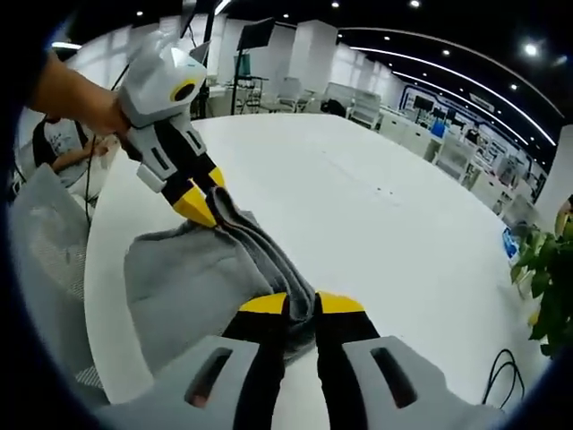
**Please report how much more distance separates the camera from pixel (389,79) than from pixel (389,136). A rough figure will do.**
9ft

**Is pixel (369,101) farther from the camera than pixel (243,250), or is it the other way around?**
pixel (369,101)

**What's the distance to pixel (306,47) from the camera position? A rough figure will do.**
10ft

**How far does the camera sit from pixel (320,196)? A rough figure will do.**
1ft

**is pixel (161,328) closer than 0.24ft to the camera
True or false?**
false

